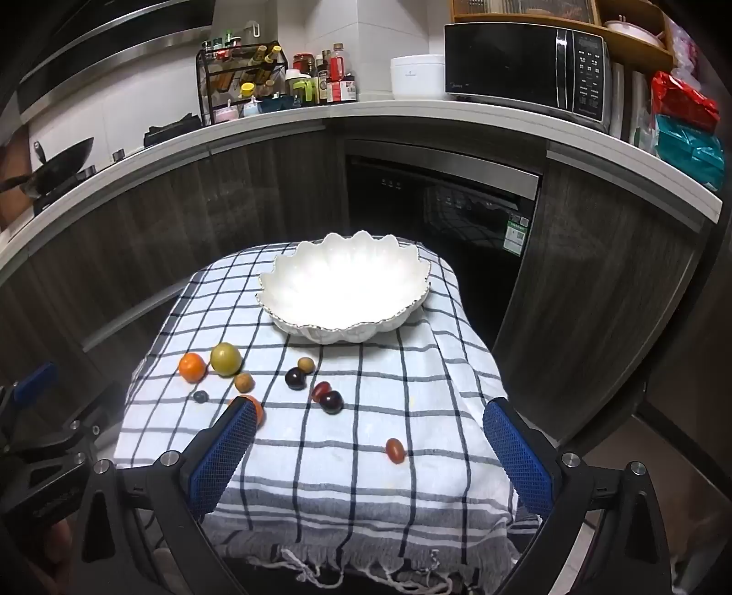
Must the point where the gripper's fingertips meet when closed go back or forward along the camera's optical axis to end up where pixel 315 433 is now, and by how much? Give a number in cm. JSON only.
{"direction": "forward", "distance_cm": 17.9}

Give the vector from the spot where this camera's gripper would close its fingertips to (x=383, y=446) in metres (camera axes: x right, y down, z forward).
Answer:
(0.014, 0.111, 0.162)

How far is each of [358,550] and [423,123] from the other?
2.486 ft

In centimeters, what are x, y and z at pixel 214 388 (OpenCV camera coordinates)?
(-22.7, 10.7, 35.6)

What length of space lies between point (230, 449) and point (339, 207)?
0.949 metres

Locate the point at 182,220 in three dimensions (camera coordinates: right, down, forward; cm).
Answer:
(-49.9, -25.2, 59.5)

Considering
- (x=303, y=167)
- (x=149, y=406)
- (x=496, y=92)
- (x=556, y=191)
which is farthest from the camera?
(x=303, y=167)

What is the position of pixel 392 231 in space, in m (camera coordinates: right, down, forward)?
(0.068, -0.247, 0.802)

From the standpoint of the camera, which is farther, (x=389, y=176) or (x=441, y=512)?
(x=389, y=176)

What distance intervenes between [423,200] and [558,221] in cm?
34.2

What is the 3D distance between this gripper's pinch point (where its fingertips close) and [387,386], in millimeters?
235

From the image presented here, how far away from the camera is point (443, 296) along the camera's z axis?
487mm

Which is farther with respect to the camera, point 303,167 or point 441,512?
point 303,167

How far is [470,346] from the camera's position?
0.394 m

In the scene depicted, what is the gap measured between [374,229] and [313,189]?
0.780 feet

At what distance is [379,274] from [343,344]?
17.6cm

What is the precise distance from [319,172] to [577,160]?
28.71 inches

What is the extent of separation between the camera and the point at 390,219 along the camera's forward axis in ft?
2.564

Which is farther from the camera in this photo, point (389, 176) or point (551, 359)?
point (389, 176)

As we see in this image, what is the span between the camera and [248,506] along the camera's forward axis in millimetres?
245

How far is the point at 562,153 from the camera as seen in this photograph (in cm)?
33.3

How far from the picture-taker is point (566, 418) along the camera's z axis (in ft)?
1.879

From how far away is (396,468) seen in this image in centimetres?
26.7

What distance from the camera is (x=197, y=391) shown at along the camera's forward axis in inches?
13.44

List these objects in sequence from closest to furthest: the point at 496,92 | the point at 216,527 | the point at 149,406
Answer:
1. the point at 216,527
2. the point at 149,406
3. the point at 496,92

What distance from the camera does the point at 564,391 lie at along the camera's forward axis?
1.815ft

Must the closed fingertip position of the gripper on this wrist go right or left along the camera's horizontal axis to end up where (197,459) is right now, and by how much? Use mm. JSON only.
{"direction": "left", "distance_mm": 52}
